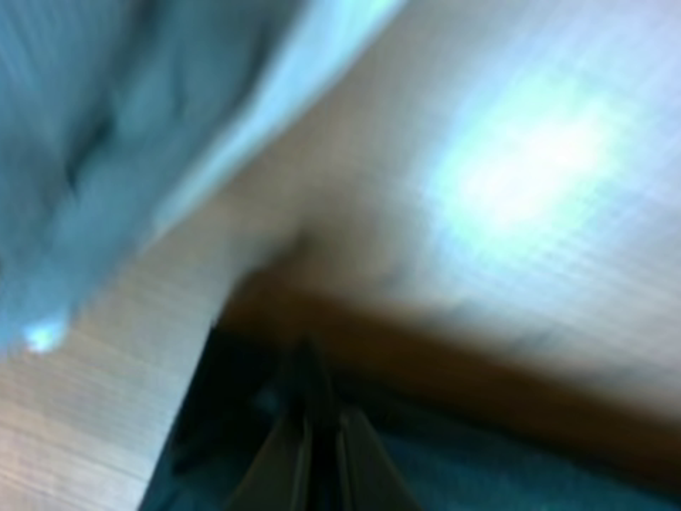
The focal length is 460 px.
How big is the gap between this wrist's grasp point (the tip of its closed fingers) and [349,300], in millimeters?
81

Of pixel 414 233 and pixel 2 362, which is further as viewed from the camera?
pixel 2 362

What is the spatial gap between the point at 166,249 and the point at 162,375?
53mm

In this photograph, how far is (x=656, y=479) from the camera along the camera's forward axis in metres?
0.185

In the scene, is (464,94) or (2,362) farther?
(2,362)

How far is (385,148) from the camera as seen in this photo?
0.527 ft

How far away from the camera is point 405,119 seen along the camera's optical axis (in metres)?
0.158

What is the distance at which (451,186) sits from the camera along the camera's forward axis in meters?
0.163

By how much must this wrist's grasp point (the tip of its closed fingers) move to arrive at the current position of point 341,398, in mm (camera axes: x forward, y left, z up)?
(89, -4, -23)

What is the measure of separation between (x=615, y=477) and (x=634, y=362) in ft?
0.164

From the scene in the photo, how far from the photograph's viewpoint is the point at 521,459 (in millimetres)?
184

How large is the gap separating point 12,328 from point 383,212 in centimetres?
12.3

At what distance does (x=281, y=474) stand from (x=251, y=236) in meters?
0.117

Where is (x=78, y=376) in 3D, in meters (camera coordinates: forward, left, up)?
(0.188, 0.109, -0.051)

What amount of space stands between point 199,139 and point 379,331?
9.9cm

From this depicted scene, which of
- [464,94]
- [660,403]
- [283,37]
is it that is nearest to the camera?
[283,37]

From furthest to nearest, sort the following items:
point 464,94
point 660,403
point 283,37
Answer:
point 660,403, point 464,94, point 283,37

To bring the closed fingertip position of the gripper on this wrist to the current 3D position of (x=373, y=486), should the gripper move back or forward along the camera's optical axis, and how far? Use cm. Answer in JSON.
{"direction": "back", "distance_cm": 3.6}

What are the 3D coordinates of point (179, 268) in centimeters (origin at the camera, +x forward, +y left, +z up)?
(17.5, 6.2, -0.5)

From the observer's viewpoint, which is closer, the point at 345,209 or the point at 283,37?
the point at 283,37

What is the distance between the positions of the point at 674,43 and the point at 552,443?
148 millimetres

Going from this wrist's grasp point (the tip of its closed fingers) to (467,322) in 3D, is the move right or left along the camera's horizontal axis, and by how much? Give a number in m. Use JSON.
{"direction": "right", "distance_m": 0.051}

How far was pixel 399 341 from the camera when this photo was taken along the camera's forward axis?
0.581ft

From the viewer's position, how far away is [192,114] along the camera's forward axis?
0.357 feet

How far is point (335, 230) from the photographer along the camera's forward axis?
168 millimetres

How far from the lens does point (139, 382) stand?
0.613ft

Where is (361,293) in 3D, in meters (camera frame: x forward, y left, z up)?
(0.173, -0.008, -0.014)
